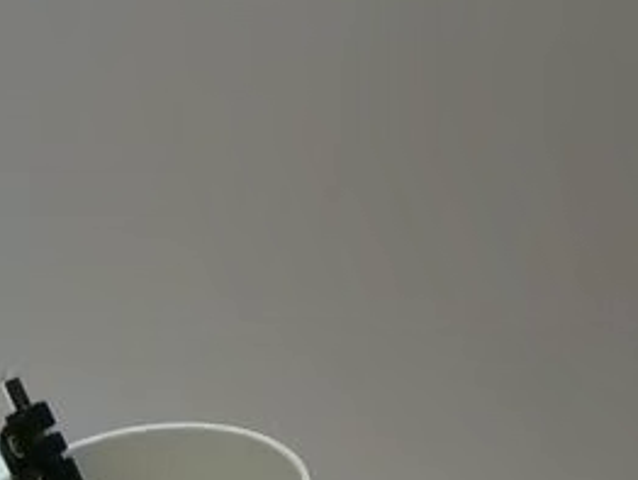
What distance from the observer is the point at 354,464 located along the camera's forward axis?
0.466 metres

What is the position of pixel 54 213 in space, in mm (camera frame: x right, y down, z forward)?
(-124, -13, 487)

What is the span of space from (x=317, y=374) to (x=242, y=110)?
127 mm

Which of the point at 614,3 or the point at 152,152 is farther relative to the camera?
the point at 152,152

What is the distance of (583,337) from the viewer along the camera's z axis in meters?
0.389

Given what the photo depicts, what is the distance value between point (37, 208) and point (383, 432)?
0.199 meters

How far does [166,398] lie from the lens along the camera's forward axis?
19.75 inches

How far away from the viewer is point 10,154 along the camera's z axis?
48.5 cm

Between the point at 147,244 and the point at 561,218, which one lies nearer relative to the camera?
the point at 561,218

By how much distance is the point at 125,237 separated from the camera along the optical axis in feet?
1.557

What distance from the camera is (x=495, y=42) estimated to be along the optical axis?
360mm

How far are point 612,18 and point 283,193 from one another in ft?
0.532

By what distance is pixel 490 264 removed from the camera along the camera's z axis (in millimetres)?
396

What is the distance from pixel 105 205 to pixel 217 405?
0.111m

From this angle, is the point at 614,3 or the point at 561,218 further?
the point at 561,218

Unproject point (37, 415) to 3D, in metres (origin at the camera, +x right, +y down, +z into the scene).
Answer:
(-0.079, 0.050, 0.291)

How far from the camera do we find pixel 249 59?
410 millimetres

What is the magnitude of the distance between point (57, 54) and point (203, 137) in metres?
0.077

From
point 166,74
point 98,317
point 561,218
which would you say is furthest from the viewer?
point 98,317

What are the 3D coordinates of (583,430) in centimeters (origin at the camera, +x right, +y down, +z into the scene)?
(11.5, 8.3, 40.6)

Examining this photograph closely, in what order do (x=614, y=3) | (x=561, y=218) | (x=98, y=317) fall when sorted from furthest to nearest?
1. (x=98, y=317)
2. (x=561, y=218)
3. (x=614, y=3)

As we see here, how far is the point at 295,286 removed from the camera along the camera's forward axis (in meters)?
0.442

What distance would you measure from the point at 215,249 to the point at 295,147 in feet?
0.227
